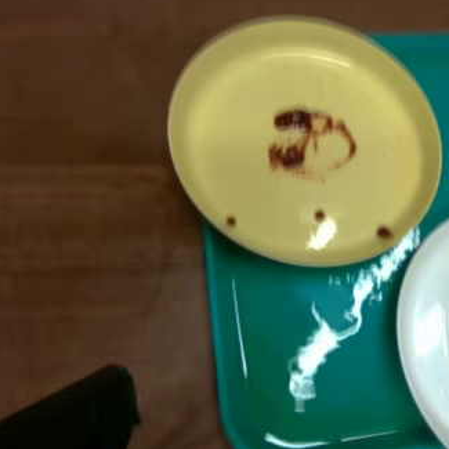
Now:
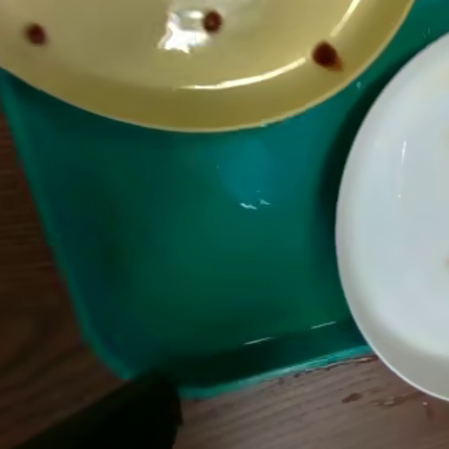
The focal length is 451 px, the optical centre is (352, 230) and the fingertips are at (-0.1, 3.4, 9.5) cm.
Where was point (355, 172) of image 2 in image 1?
[407, 307]
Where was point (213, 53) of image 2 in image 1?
[320, 231]
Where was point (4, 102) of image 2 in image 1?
[207, 257]
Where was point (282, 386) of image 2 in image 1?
out of view
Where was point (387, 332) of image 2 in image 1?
[448, 431]
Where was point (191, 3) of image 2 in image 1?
[310, 206]
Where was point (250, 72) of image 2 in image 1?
[340, 241]
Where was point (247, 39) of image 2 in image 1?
[339, 224]
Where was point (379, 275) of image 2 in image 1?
[434, 380]
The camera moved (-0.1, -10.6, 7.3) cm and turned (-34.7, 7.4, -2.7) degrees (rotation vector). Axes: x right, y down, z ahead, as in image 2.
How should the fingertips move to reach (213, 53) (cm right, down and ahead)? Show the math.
Same point in image 1: (320, 231)
Lens distortion: small
With the camera's turn undone = (320, 231) rotated by (34.7, -7.4, 2.7) degrees = (253, -88)
Shift in y = -88 − 53 = -141 px
Pixels from centre = -88 − 230 = -318 px
Depth = (focal length × move down − pixels from centre × move ahead) / shift = (451 × (-10.6) − (-318) × 7.3) / (-141) = (-4780.6 − (-2321.4)) / (-141) = -2459.2 / (-141) = 17.4 cm
Right of the camera = (x − centre x) × depth / focal length = (213 − 352) × 17.4 / 451 = -5.4 cm
Down from the camera = (y − centre y) × depth / focal length = (53 − 230) × 17.4 / 451 = -6.8 cm
From the fingertips = (right, down, depth) − fingertips = (-5.4, -6.8, 17.4) − (-0.1, 3.4, 9.5) = (-5.3, -10.2, 7.9) cm
Between the fingers? no
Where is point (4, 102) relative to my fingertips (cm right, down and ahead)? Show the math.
Same point in image 1: (207, 257)
Lens distortion: small
With the camera's turn undone = (207, 257) rotated by (34.7, -7.4, 2.7) degrees = (111, -63)
Shift in y = -63 − 102 = -165 px
Pixels from centre = -63 − 230 = -293 px
Depth = (focal length × move down − pixels from centre × move ahead) / shift = (451 × (-10.6) − (-293) × 7.3) / (-165) = (-4780.6 − (-2138.9)) / (-165) = -2641.7 / (-165) = 16.0 cm
Right of the camera ≈ -12.5 cm
Down from the camera ≈ -4.6 cm
From the fingertips = (right, down, depth) − fingertips = (-12.5, -4.6, 16.0) − (-0.1, 3.4, 9.5) = (-12.4, -8.0, 6.5) cm
Between the fingers? no
